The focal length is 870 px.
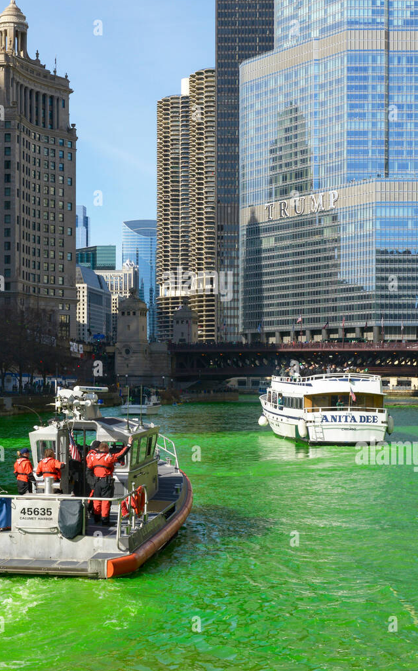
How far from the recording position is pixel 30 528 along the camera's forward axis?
23207 mm

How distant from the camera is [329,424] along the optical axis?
6487 cm

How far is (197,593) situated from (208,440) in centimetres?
4987

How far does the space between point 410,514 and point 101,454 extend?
16.7m

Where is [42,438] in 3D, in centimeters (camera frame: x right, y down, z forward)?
(-503, 310, 2612)

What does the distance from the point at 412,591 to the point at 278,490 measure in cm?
1912

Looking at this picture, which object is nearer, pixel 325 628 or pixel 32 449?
pixel 325 628

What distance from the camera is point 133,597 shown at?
893 inches

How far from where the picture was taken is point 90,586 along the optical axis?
2305 centimetres

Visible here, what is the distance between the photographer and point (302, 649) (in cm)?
1929

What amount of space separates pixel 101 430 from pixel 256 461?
29625 mm

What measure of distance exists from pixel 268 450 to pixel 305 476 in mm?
15301

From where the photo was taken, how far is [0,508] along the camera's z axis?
77.9 ft

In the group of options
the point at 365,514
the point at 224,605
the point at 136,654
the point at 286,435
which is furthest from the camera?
the point at 286,435

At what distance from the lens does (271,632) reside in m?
20.4

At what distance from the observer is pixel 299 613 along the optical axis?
2185 cm

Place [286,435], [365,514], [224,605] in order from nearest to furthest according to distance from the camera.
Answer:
[224,605]
[365,514]
[286,435]

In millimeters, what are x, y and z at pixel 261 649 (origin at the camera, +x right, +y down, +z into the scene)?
(1146, 6915, 19282)

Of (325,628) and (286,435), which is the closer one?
(325,628)

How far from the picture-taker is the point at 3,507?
23748 millimetres

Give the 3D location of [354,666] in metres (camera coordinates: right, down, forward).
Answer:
(3.03, 6.92, 18.31)

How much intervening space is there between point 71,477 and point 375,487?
2298cm
